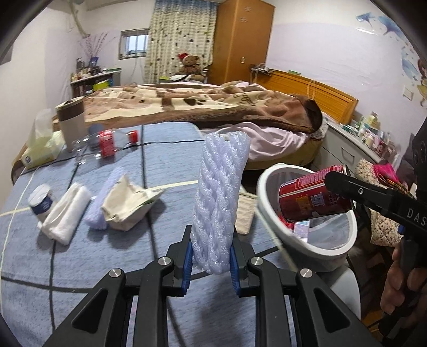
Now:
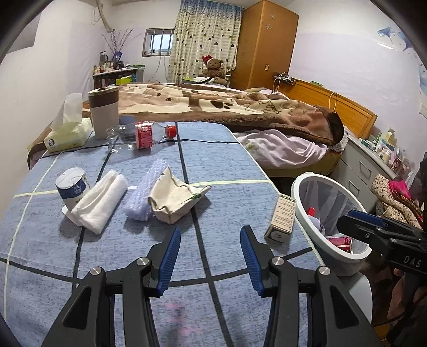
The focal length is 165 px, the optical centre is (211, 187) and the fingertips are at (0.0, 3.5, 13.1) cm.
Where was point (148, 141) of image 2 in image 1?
[110, 149]
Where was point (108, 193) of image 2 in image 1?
[72, 206]
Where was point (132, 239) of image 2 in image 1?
[94, 247]
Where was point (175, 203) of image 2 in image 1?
[128, 210]
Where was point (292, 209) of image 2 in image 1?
[251, 207]
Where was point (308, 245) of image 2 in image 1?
[274, 244]
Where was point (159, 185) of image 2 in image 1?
[113, 194]
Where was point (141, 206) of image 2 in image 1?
[97, 216]
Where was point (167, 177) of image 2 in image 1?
[122, 184]
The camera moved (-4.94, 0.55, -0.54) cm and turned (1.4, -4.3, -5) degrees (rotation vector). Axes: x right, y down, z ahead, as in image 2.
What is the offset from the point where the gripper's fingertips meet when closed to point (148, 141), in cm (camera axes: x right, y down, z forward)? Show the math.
Match in image 1: (110, 149)
Lens distortion: too large to triangulate
Estimated depth ≈ 31.0 cm
Right of the camera ≈ -13.0 cm
Down from the camera ≈ -9.4 cm
Offset = (right, down, depth) - fingertips = (-13.0, -9.4, 31.0) - (0.0, 3.5, 13.1) = (-13.0, -12.9, 17.9) cm
Between the fingers? no
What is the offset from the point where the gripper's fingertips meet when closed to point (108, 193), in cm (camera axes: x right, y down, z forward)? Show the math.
Match in image 1: (72, 206)
Lens distortion: too large to triangulate
Estimated depth ≈ 19.4 cm
Right of the camera ≈ -14.2 cm
Down from the camera ≈ 0.9 cm
Offset = (right, down, depth) - fingertips = (-14.2, 0.9, 19.4) - (0.0, 3.5, 13.1) = (-14.2, -2.6, 6.3) cm
Between the fingers? no
